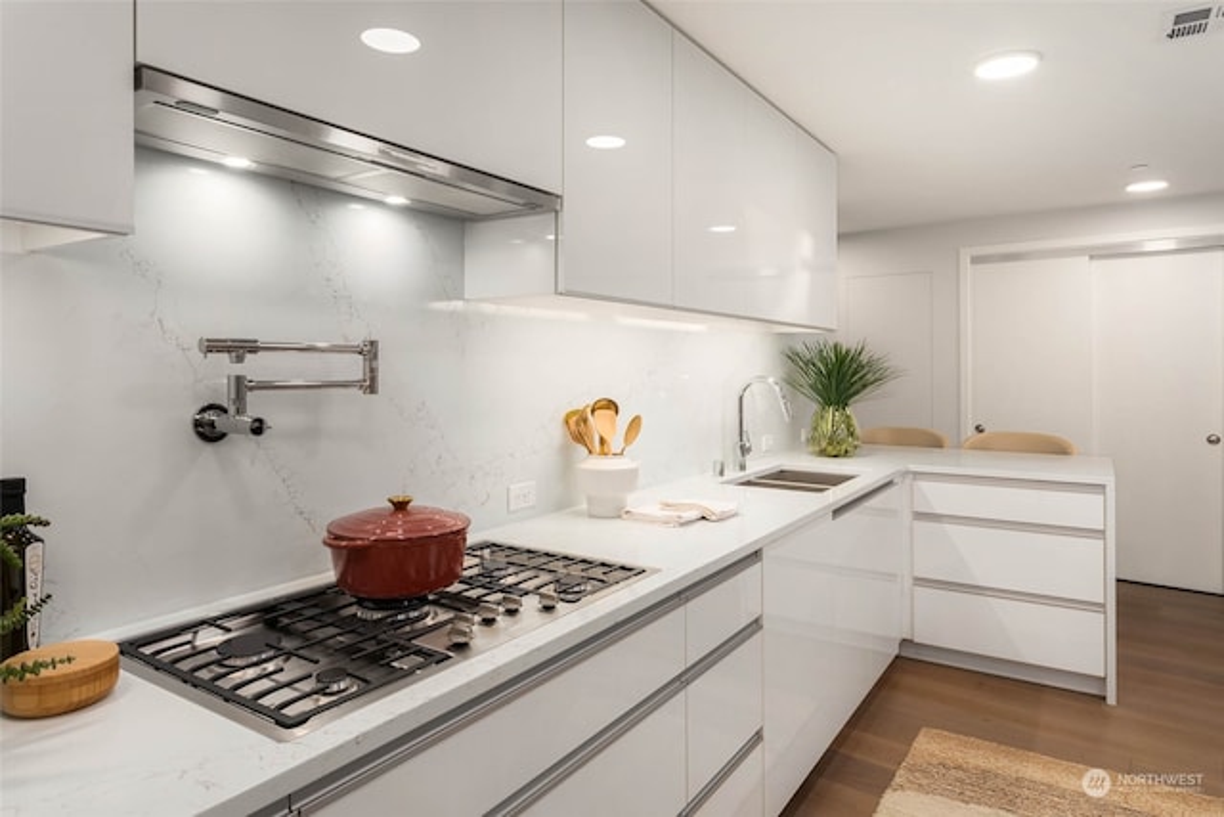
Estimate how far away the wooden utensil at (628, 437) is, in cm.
239.5
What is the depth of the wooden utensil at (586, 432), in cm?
227.7
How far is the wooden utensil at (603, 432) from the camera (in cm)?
231.9
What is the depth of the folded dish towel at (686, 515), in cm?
219.5
